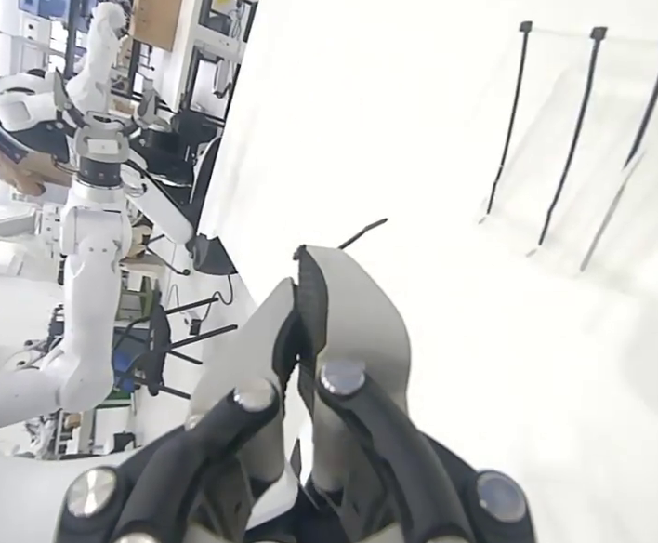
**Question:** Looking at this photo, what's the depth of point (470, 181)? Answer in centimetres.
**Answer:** 28.4

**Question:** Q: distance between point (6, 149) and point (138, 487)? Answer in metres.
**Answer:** 2.278

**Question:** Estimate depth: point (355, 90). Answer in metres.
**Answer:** 0.419

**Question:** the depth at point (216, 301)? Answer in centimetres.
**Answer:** 288.4

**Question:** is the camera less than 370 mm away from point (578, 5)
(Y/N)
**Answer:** Y

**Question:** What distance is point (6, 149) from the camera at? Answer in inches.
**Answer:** 70.1

